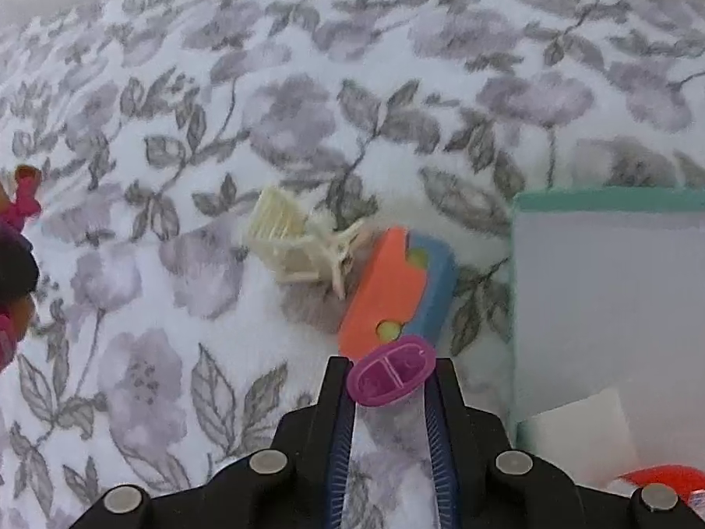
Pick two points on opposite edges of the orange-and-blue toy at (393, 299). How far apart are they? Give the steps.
Physical span ≈ 4.2 cm
Edge pixels: (359, 286), (445, 319)
Span in pixels = sqrt((445 - 359)^2 + (319 - 286)^2) = 92 px
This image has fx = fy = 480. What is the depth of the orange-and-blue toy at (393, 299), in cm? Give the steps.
Depth = focal length * physical span / span in pixels = 480 * 4.2 / 92 = 21.9 cm
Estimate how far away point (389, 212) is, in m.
0.26
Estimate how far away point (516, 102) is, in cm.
27.7
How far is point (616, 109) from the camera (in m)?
0.26
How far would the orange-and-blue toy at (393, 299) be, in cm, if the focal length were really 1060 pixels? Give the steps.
Depth = focal length * physical span / span in pixels = 1060 * 4.2 / 92 = 48.4 cm
